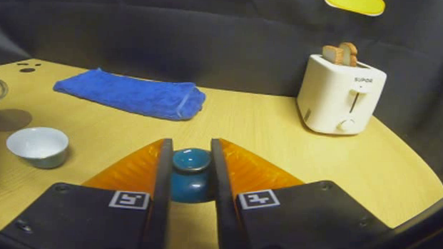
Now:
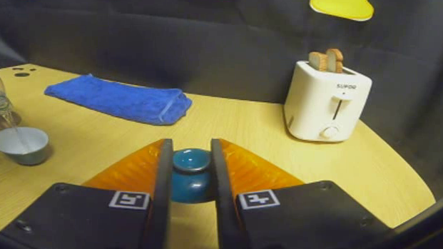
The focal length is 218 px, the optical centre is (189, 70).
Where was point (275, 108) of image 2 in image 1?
[289, 101]
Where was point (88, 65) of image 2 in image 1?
[97, 59]
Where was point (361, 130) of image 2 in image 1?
[374, 123]
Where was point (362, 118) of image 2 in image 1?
[375, 111]
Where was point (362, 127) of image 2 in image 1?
[375, 121]
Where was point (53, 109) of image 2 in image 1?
[65, 106]
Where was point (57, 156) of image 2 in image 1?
[76, 157]
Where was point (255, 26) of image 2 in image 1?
[271, 19]
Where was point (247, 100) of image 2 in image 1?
[261, 94]
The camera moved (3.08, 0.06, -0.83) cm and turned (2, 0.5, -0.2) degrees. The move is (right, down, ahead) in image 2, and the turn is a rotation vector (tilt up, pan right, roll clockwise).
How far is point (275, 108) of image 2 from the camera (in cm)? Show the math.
In image 1: (289, 101)
Lens distortion: too large to triangulate
Depth ≈ 49.4 cm
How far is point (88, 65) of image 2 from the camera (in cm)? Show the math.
In image 1: (97, 59)
Lens distortion: too large to triangulate
Depth ≈ 60.0 cm
